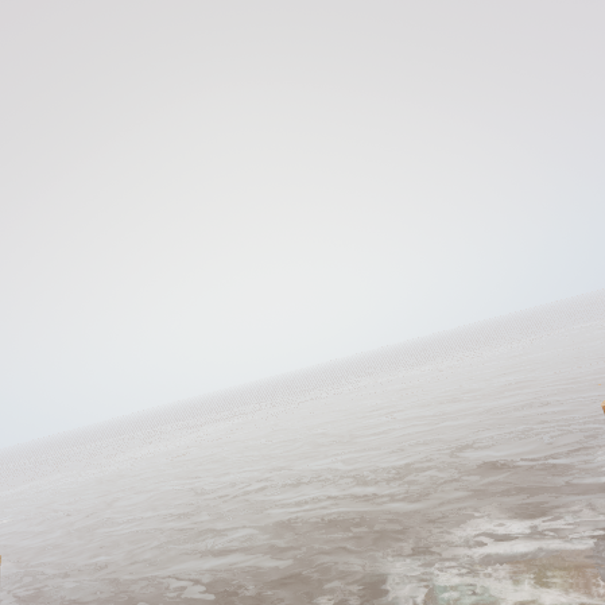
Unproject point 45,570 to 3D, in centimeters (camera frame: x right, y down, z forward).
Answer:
(-1440, 1482, 2497)

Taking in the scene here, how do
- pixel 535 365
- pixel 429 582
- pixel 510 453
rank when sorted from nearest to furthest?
pixel 429 582
pixel 510 453
pixel 535 365

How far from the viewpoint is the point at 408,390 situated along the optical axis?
65.0 meters

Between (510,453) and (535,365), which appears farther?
(535,365)

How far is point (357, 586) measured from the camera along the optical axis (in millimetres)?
15083

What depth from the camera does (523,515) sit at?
56.2 feet

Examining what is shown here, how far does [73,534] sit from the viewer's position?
31.5 m

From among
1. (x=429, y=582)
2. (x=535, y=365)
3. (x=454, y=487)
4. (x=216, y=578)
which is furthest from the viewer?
(x=535, y=365)

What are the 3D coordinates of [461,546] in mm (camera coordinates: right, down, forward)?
(5321, 8206, 16000)

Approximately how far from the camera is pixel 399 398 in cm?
5879

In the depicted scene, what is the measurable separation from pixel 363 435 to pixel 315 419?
20.0 metres

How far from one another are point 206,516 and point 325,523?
952 cm

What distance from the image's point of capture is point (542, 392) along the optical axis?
126 feet

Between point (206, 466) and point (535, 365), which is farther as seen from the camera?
point (535, 365)

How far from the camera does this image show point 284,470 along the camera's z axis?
112 ft

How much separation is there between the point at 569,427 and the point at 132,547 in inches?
1003

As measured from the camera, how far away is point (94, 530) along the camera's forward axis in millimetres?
31078

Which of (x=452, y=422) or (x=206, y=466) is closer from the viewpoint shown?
(x=452, y=422)

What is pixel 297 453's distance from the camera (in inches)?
1562

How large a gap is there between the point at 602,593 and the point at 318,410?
196 ft

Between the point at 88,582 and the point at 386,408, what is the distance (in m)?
36.6

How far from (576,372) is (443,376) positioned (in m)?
27.7

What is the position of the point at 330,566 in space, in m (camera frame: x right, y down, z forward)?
(0.95, 9.52, 16.93)
